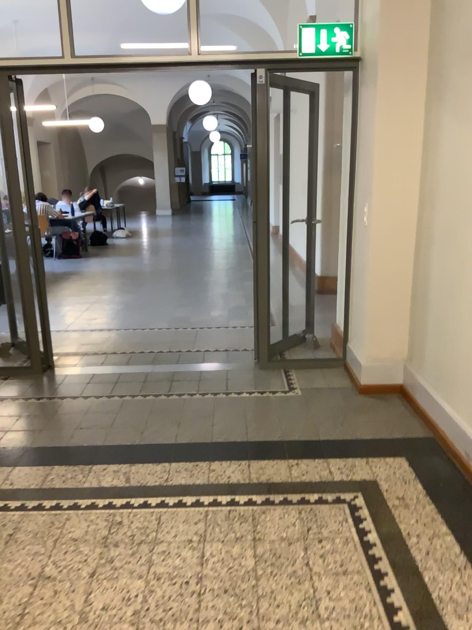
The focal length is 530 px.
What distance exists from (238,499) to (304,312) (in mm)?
1958

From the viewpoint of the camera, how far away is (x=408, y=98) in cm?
309

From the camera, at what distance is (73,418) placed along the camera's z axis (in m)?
3.22

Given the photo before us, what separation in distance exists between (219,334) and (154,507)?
8.14ft

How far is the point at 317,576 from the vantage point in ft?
6.34

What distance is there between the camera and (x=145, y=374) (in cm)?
391

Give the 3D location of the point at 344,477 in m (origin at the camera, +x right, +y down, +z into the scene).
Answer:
(0.53, 0.82, 2.55)

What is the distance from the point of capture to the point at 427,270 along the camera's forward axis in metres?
3.12

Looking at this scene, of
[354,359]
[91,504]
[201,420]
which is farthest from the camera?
[354,359]

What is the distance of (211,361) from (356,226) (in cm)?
150

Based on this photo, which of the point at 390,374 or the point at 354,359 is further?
the point at 354,359

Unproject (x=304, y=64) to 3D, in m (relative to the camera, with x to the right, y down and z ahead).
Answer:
(0.46, -1.60, 3.46)

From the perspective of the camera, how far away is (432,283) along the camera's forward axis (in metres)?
3.05

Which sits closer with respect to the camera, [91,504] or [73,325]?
[91,504]

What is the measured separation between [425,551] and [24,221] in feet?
11.0

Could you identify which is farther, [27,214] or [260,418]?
[27,214]

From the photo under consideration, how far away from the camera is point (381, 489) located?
2441mm

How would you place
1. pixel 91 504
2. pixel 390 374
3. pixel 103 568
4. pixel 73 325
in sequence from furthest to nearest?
pixel 73 325
pixel 390 374
pixel 91 504
pixel 103 568

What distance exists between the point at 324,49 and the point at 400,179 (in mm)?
1038

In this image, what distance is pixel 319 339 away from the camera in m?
4.50

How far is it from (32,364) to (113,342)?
70cm

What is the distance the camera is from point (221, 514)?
2295 mm

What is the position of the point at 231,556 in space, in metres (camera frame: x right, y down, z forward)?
(-0.02, 0.96, 2.05)
